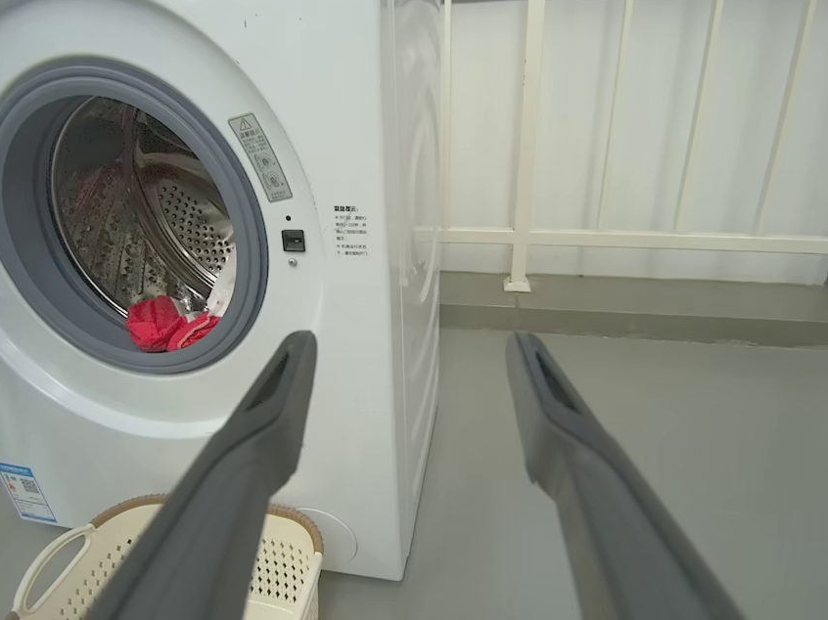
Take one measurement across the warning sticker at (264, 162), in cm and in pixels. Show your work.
Actual size ≈ 8.2 cm
Edge pixels: (240, 117), (283, 199)
Size in the image = sqrt((283 - 240)^2 + (199 - 117)^2) = 93 px
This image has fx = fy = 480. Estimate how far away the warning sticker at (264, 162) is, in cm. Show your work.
Depth = focal length * actual size / size in the image = 480 * 8.2 / 93 = 42.3 cm
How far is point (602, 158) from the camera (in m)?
1.329
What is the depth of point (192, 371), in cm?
56.6
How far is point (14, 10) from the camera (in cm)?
43.1
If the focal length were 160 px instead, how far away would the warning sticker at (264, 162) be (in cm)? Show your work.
Depth = focal length * actual size / size in the image = 160 * 8.2 / 93 = 14.1 cm
